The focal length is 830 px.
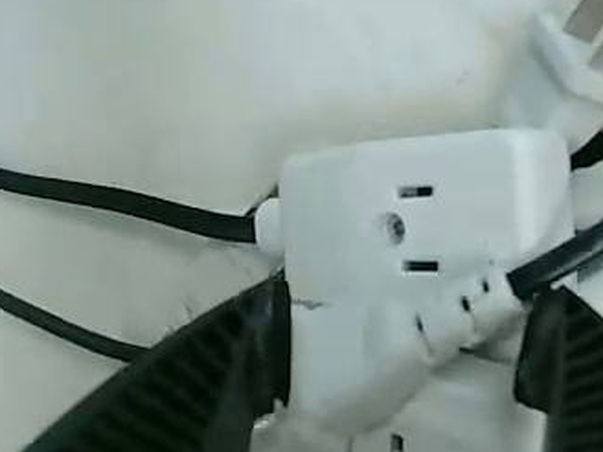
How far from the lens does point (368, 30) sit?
16.3 cm

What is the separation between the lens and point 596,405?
101mm

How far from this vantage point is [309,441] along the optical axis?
0.615 feet

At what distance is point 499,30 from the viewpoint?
153 millimetres

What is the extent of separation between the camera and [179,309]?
0.642 feet

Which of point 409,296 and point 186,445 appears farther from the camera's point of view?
point 409,296

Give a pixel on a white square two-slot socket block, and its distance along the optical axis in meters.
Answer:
[409, 236], 0.135 meters

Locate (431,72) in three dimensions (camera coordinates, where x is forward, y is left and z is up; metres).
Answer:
(0.160, -0.025, 0.030)

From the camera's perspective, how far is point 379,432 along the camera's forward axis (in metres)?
0.15

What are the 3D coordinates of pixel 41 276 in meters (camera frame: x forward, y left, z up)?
(0.212, 0.065, -0.013)

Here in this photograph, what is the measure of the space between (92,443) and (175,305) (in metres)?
0.10

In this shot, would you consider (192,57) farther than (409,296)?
Yes

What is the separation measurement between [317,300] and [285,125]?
46 mm

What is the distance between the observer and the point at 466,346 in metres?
0.14

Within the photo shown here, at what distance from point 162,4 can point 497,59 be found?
0.07 meters

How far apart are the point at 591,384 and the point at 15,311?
14.9cm

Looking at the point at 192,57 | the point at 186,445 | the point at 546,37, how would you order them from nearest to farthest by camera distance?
the point at 186,445
the point at 546,37
the point at 192,57

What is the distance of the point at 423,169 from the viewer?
0.433 feet
